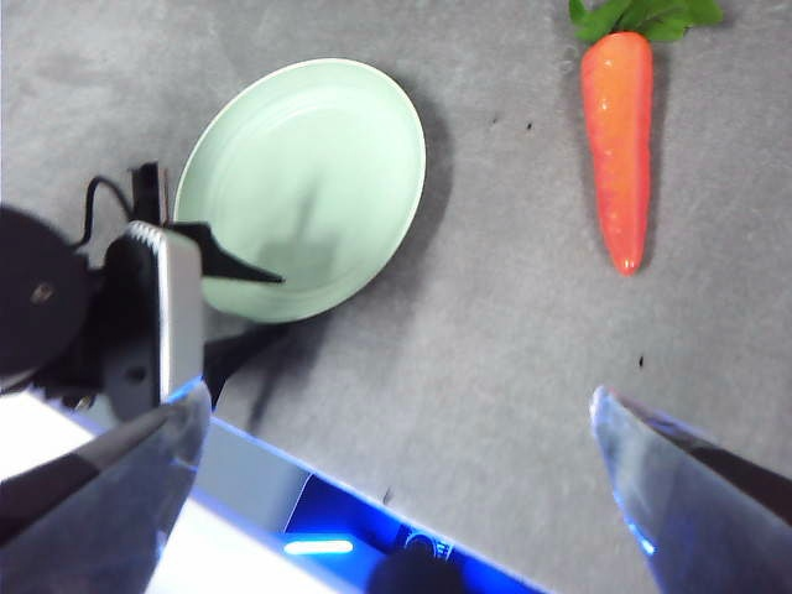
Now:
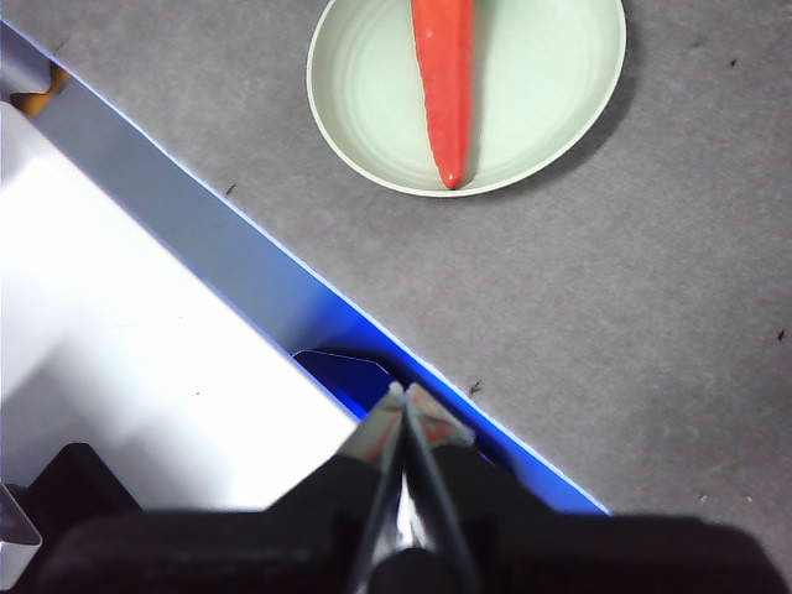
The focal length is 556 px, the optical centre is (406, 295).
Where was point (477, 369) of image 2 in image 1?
[384, 476]
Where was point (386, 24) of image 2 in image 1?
[240, 183]
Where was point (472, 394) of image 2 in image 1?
[385, 502]
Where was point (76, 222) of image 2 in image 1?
[21, 439]
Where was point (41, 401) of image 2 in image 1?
out of view
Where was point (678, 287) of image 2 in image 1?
[538, 343]
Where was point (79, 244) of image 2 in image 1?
[27, 459]
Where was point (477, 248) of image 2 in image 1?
[358, 358]
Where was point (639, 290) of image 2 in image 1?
[505, 355]
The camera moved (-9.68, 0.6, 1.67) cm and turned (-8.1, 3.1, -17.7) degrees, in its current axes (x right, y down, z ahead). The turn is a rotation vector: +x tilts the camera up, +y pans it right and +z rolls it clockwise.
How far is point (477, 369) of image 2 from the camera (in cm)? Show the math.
Same point in image 1: (384, 476)
Lens distortion: small
Without the rotation = (384, 476) rotated by (8.1, -3.1, 17.7) degrees = (315, 375)
Disparity in x = 315 − 477 = -162 px
Pixels from centre = 315 − 406 = -91 px
Depth = (focal length × move right − pixels from centre × move ahead) / disparity = (556 × (-9.68) − (-91) × 1.67) / (-162) = (-5382.08 − (-151.97)) / (-162) = -5230.11 / (-162) = 32.3 cm
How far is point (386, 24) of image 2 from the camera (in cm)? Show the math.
Same point in image 1: (240, 183)
Lens distortion: small
Without the rotation = (240, 183) rotated by (8.1, -3.1, 17.7) degrees = (256, 43)
Disparity in x = 256 − 386 = -130 px
Pixels from centre = 256 − 406 = -150 px
Depth = (focal length × move right − pixels from centre × move ahead) / disparity = (556 × (-9.68) − (-150) × 1.67) / (-130) = (-5382.08 − (-250.5)) / (-130) = -5131.58 / (-130) = 39.5 cm
